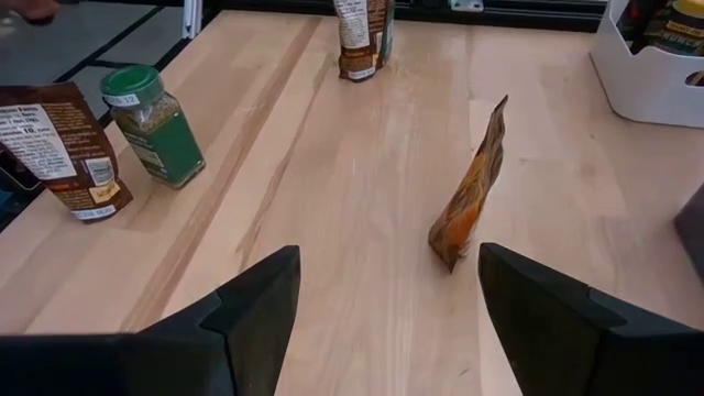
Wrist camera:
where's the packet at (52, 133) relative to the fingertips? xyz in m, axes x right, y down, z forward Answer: (-0.246, -0.070, 0.166)
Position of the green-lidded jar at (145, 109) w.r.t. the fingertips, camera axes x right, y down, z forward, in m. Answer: (-0.179, -0.091, 0.177)
